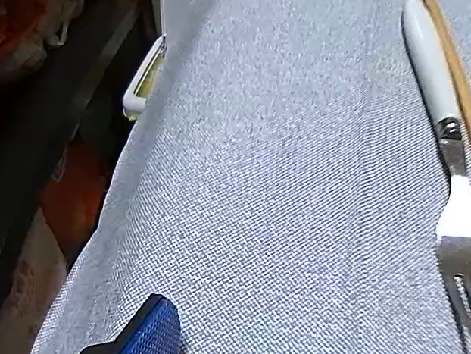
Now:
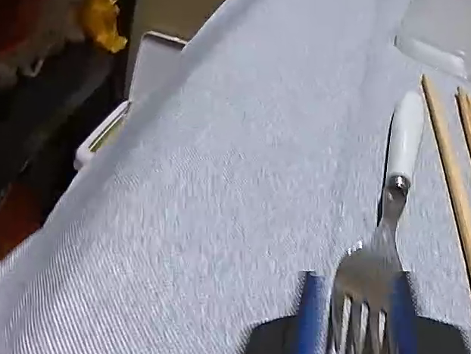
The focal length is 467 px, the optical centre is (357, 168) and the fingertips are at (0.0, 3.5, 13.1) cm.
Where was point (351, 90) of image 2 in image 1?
[367, 5]
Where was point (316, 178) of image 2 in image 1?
[341, 121]
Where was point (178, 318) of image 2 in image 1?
[231, 306]
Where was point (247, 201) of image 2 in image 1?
[276, 166]
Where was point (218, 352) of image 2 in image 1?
[271, 332]
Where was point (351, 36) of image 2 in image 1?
out of view
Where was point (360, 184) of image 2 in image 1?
[387, 117]
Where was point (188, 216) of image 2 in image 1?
[221, 199]
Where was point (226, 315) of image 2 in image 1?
[274, 294]
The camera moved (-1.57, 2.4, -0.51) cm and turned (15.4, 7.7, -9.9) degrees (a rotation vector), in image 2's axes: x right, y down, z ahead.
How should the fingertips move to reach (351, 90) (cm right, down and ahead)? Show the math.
In image 1: (367, 5)
Lens distortion: too large to triangulate
Depth ≈ 26.6 cm
Right of the camera = (x − centre x) × depth / focal length = (351 − 357) × 26.6 / 467 = -0.3 cm
Down from the camera = (y − centre y) × depth / focal length = (90 − 168) × 26.6 / 467 = -4.4 cm
Offset = (right, down, depth) − fingertips = (-0.3, -4.4, 26.6) − (0.0, 3.5, 13.1) = (-0.3, -7.9, 13.5) cm
Is that point where the fingertips would close? no
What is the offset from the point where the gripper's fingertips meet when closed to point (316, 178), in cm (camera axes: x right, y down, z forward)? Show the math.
In image 1: (341, 121)
Lens distortion: small
With the camera's turn undone = (341, 121) rotated by (-15.4, -7.7, 9.9) degrees = (275, 240)
Disparity in y = 240 − 178 = 62 px
Pixels from centre = 240 − 168 = 72 px
Depth = (focal length × move down − pixels from centre × move ahead) / disparity = (467 × 2.4 − 72 × (-0.51)) / 62 = (1120.8 − (-36.72)) / 62 = 1157.52 / 62 = 18.7 cm
Right of the camera = (x − centre x) × depth / focal length = (316 − 357) × 18.7 / 467 = -1.6 cm
Down from the camera = (y − centre y) × depth / focal length = (178 − 168) × 18.7 / 467 = 0.4 cm
Offset = (right, down, depth) − fingertips = (-1.6, 0.4, 18.7) − (0.0, 3.5, 13.1) = (-1.6, -3.1, 5.6) cm
Is that point where the fingertips would close? no
